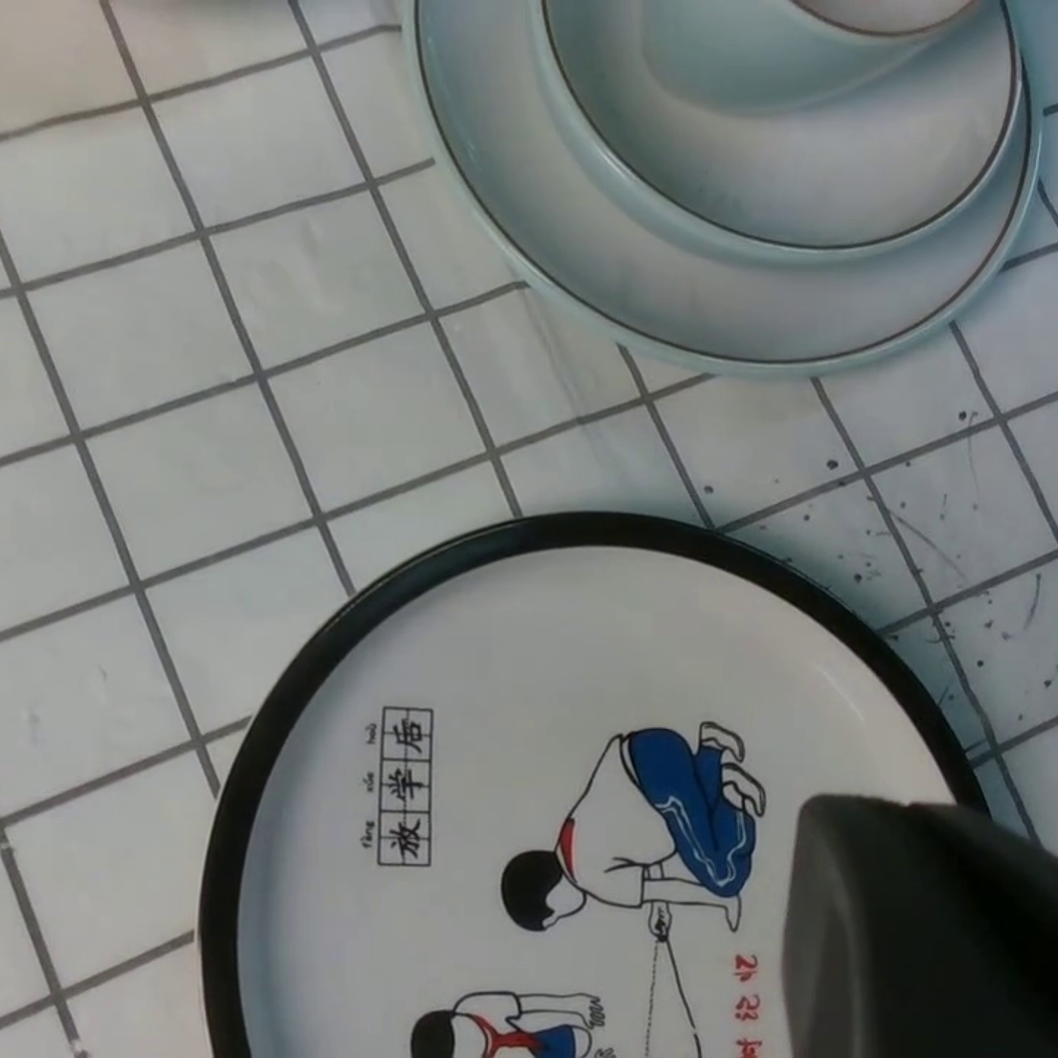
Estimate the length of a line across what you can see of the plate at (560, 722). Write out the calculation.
Real span ≈ 17.8 cm
Opposite edges: (227, 786), (976, 786)
Apparent span = 976 - 227 = 749 px
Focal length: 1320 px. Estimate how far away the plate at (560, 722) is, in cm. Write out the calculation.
Depth = focal length × real span / apparent span = 1320 × 17.8 / 749 = 31.4 cm
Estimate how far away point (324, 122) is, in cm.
35.1
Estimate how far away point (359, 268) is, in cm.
34.3
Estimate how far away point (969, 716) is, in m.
0.35
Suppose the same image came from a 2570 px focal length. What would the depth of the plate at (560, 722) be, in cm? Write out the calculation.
Depth = focal length × real span / apparent span = 2570 × 17.8 / 749 = 61.1 cm
